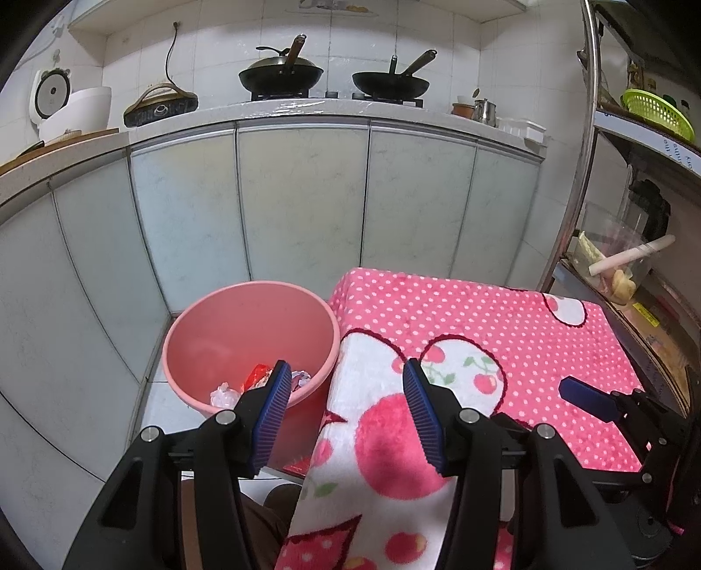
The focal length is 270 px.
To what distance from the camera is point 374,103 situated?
637 mm

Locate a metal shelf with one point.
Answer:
(582,175)

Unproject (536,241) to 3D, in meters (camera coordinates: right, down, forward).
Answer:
(0.824, -0.250, 0.965)

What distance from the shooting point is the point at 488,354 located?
0.30m

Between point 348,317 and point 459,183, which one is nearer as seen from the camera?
point 348,317

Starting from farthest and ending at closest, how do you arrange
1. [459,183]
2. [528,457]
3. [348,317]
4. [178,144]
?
1. [459,183]
2. [178,144]
3. [348,317]
4. [528,457]

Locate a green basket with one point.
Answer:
(657, 109)

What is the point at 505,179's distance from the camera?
856mm

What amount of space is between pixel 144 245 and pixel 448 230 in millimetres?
1114

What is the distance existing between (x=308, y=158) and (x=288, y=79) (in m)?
0.35

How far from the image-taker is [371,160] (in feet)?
2.48

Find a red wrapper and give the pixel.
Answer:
[256, 375]

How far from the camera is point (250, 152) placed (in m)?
0.67

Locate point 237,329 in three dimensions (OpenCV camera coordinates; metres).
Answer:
(-0.179, 0.051, 0.409)

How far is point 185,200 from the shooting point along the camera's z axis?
69.7 cm

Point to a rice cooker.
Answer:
[70, 109]

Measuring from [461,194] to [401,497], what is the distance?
3.129 ft

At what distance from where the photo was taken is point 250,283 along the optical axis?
0.39 metres

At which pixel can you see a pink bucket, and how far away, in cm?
(246,316), 40.6 cm

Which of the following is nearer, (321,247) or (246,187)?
(246,187)

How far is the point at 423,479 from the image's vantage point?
7.32 inches

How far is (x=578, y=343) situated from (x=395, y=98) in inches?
40.33
